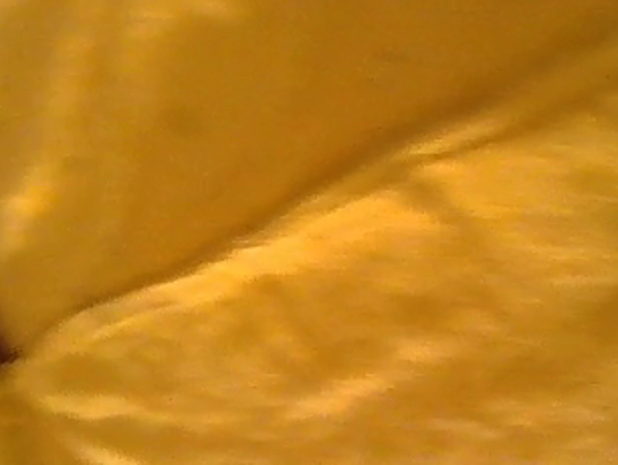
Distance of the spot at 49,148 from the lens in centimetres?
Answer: ~23.1 centimetres
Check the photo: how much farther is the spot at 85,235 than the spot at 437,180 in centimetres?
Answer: ~10.5 centimetres
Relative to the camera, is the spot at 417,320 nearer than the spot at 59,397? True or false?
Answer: true
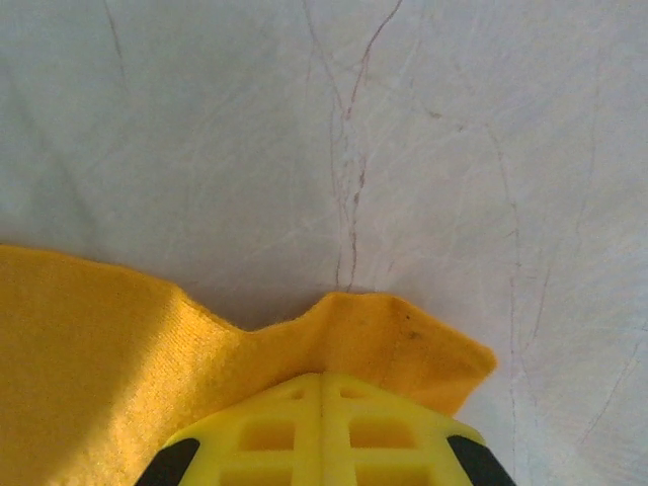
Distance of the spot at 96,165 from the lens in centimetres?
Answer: ~6.4 centimetres
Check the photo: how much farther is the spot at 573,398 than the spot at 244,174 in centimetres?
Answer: ~6.4 centimetres
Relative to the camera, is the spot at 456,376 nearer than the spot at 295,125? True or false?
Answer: false
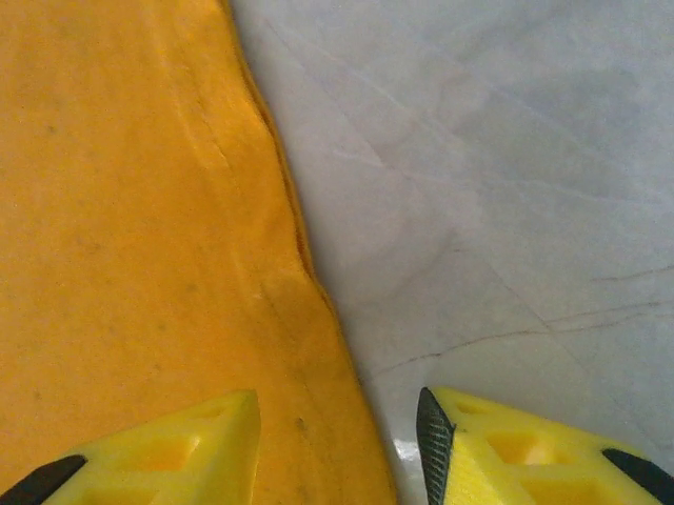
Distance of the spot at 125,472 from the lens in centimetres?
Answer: ~6.0 centimetres
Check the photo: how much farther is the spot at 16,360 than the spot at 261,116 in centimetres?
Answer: ~5.5 centimetres
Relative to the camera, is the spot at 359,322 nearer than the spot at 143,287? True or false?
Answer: true
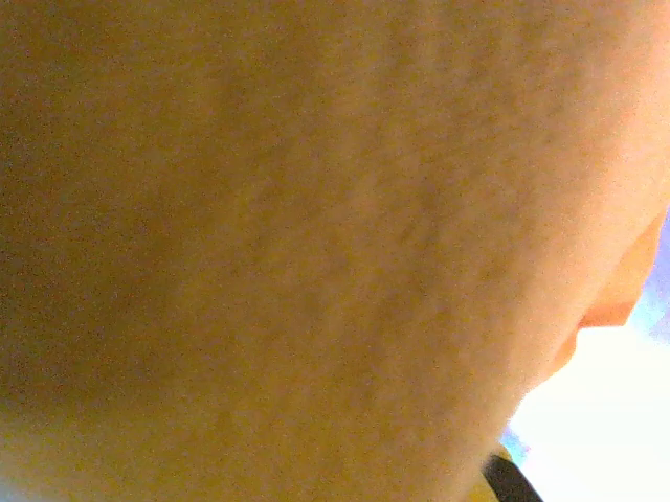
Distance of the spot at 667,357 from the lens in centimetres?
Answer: ~35.9 centimetres
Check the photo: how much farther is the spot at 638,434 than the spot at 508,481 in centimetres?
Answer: ~35.7 centimetres
